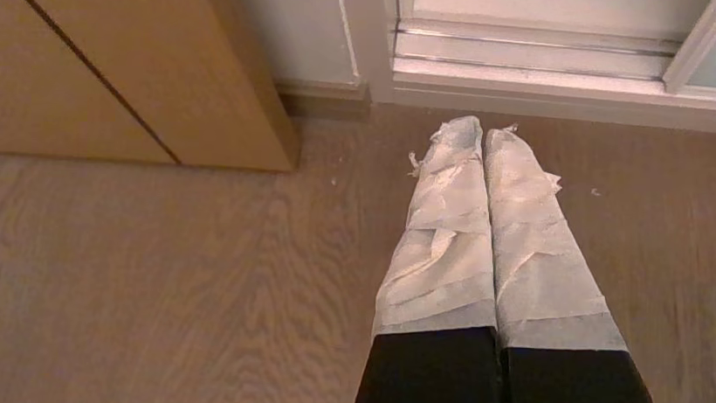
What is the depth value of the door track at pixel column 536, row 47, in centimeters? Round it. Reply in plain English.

In this image, the depth of the door track at pixel column 536, row 47 is roughly 73 cm.

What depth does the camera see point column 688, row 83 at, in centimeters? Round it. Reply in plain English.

The depth of point column 688, row 83 is 68 cm.

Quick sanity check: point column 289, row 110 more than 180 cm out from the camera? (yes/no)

no

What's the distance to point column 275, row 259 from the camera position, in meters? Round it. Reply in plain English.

Point column 275, row 259 sits 0.73 m from the camera.

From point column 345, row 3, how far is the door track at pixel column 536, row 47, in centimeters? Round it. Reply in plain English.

distance from point column 345, row 3 to the door track at pixel column 536, row 47 is roughly 28 cm

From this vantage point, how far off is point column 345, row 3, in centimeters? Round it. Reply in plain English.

The camera sees point column 345, row 3 at a depth of 61 cm.

